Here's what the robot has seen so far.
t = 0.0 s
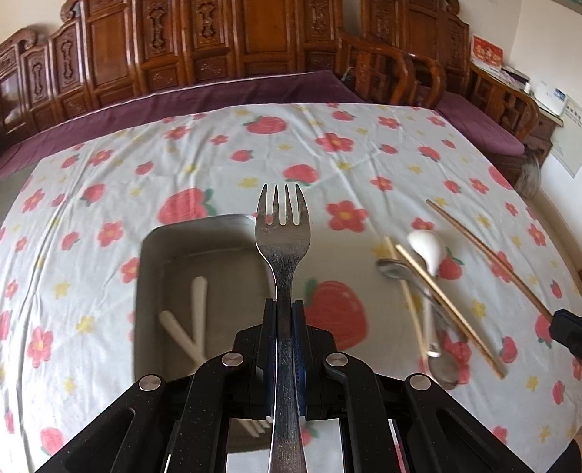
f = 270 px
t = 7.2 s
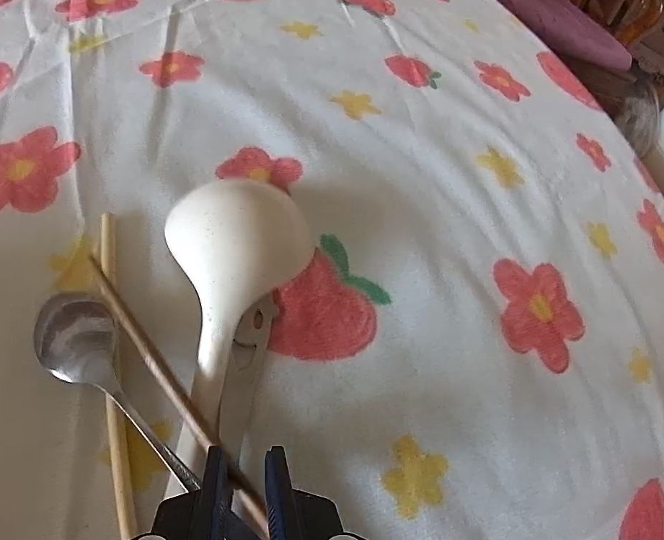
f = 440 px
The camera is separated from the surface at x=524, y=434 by 15.5 cm.
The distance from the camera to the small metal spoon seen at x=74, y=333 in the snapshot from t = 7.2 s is 13.0 cm.
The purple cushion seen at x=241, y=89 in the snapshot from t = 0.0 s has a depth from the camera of 87.6 cm.
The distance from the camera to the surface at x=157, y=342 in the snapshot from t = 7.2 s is 13.9 cm.
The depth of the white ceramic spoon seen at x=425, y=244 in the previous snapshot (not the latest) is 28.4 cm.
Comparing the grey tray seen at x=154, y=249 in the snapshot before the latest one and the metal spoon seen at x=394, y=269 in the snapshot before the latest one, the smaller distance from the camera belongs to the grey tray.
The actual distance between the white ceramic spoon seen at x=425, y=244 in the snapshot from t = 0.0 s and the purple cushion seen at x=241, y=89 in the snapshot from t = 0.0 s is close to 88.2 cm.
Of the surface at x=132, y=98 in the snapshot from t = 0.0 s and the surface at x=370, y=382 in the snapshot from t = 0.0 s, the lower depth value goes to the surface at x=370, y=382 in the snapshot from t = 0.0 s.
